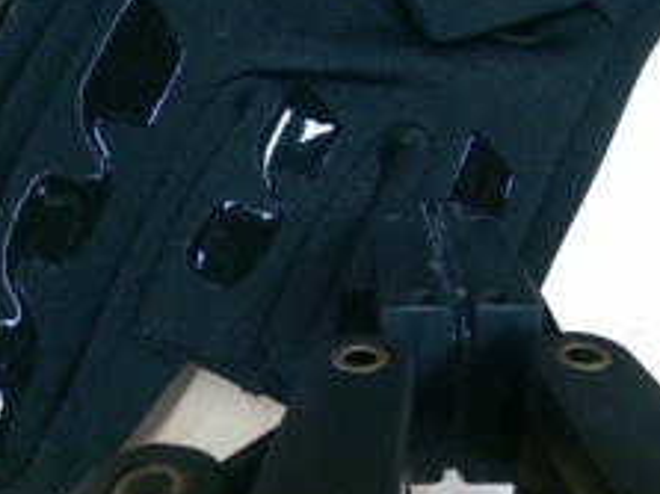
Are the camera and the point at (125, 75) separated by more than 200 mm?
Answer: nope
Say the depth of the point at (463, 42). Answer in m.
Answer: The estimated depth of the point at (463, 42) from the camera is 0.103 m.
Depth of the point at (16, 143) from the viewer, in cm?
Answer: The point at (16, 143) appears at a camera distance of 9.6 cm.
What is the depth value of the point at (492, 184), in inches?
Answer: From where the picture was taken, the point at (492, 184) is about 4.1 in away.
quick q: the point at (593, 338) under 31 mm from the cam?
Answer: nope
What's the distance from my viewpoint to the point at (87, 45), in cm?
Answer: The camera is separated from the point at (87, 45) by 9.6 cm.
